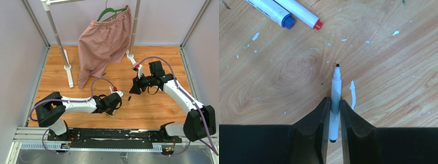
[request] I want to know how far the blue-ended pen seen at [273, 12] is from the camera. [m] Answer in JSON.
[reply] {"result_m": 0.118}
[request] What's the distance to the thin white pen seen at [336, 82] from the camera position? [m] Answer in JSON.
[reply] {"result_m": 0.138}
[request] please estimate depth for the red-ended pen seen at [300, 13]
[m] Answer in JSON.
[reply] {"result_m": 0.120}
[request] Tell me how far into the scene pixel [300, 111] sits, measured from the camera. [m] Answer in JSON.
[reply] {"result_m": 0.157}
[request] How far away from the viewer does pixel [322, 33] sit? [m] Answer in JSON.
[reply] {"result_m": 0.132}
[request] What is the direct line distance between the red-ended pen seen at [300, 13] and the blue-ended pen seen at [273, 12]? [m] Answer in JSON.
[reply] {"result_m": 0.021}
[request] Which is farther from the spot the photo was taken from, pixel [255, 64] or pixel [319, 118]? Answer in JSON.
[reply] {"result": "pixel [255, 64]"}
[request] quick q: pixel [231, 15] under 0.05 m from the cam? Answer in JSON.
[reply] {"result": false}
